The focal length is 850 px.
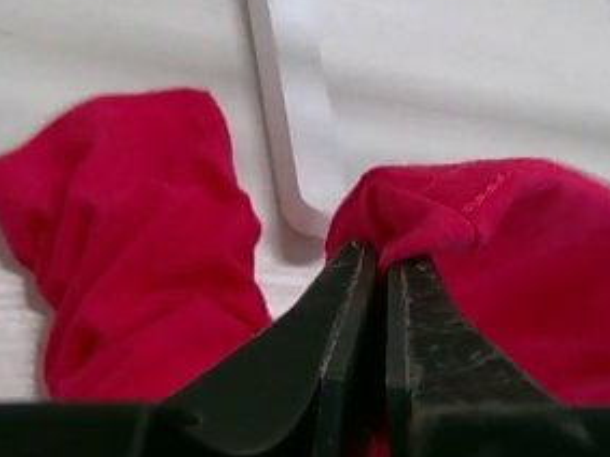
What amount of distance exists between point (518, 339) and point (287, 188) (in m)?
0.263

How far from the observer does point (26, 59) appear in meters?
0.405

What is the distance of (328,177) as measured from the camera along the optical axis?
43.2cm

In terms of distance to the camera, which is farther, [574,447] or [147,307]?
[147,307]

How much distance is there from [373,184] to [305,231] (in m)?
0.282

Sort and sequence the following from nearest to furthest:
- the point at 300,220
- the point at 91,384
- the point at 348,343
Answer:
the point at 348,343
the point at 91,384
the point at 300,220

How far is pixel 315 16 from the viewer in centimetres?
49.2

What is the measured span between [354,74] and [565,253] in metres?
0.336

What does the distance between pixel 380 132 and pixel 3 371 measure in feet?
0.771

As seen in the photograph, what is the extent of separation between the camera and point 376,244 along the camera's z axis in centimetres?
14.1

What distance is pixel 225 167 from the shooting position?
41.4 centimetres

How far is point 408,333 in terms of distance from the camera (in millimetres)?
100

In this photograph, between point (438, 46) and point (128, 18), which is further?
point (438, 46)

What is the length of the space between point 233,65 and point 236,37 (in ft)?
0.059

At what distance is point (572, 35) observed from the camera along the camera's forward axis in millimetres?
596

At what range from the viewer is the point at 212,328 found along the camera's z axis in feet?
1.203

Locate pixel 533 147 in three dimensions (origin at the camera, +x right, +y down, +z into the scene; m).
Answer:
(0.149, -0.053, 0.537)

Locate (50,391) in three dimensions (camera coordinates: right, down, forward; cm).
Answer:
(-9.9, 6.4, 35.4)

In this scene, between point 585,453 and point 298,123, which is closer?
point 585,453

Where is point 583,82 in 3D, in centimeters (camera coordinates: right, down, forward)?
(20.0, -10.5, 58.3)

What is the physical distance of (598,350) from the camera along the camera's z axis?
0.182 metres

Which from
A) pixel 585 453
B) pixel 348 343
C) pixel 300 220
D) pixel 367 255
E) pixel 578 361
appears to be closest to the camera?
pixel 585 453

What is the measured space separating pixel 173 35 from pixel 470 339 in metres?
0.375
